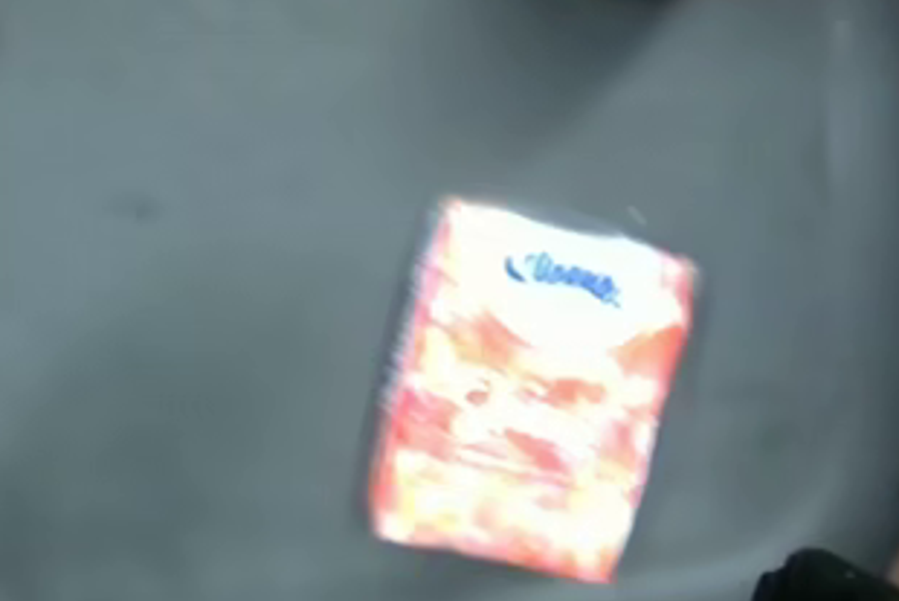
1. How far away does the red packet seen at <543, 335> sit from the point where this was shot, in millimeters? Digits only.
194
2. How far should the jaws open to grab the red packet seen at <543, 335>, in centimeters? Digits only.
5.5
